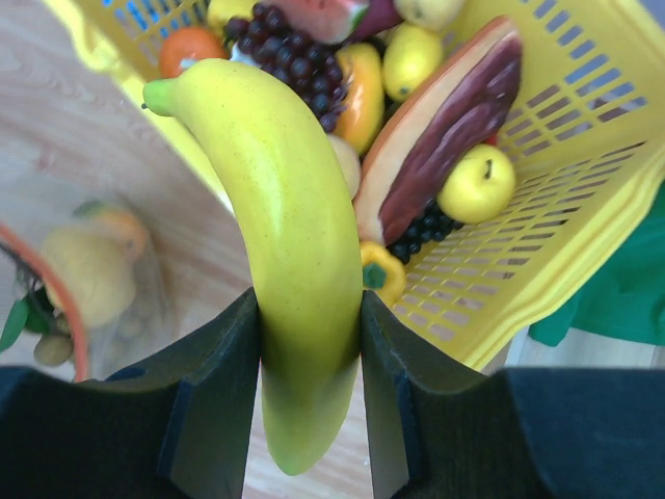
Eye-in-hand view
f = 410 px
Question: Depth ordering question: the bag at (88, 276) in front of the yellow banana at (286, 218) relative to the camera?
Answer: No.

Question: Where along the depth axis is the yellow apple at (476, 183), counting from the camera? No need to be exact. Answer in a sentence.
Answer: The distance from the camera to the yellow apple at (476, 183) comes out to 0.40 m.

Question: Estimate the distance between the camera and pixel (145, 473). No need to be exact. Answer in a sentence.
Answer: The camera is separated from pixel (145, 473) by 0.06 m.

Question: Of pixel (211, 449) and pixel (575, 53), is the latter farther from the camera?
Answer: Yes.

